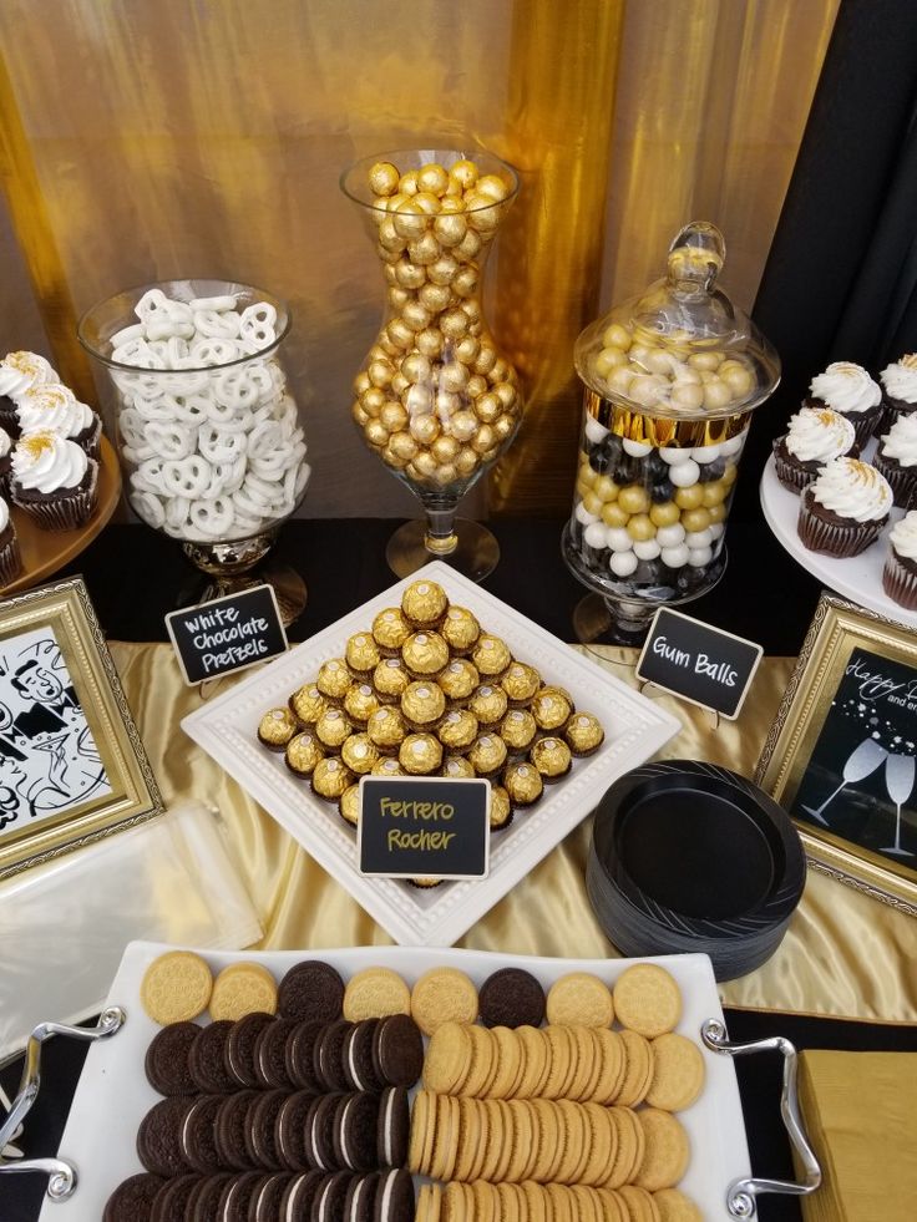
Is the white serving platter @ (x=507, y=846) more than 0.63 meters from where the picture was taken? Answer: yes
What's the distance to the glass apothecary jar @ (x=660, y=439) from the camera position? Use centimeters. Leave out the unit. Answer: 96.0
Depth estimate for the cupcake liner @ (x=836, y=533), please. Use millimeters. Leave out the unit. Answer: 927
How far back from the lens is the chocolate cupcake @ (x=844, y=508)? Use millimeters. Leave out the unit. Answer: 914
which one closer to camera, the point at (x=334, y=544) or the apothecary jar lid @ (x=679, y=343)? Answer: apothecary jar lid @ (x=679, y=343)
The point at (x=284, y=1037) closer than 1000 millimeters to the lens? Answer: yes
